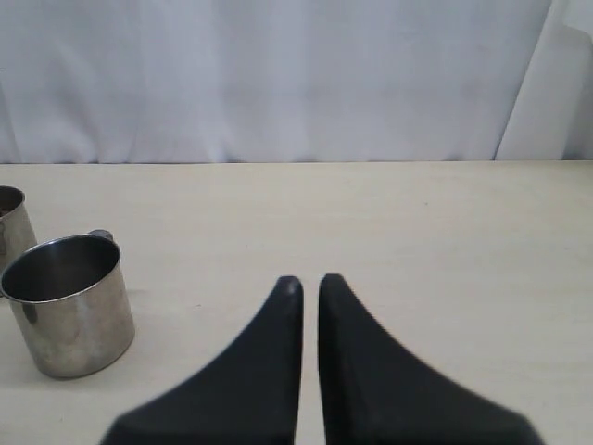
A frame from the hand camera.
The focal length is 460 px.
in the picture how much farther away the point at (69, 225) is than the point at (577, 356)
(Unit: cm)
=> 17.6 cm
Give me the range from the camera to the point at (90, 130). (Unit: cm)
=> 68.2 cm
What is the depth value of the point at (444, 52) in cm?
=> 63.4 cm
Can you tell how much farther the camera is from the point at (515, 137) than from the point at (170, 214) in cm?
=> 13.2 cm
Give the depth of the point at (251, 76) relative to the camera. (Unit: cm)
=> 64.5 cm
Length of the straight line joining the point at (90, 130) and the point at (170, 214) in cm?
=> 22.2 cm
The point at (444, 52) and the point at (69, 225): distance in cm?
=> 53.5 cm
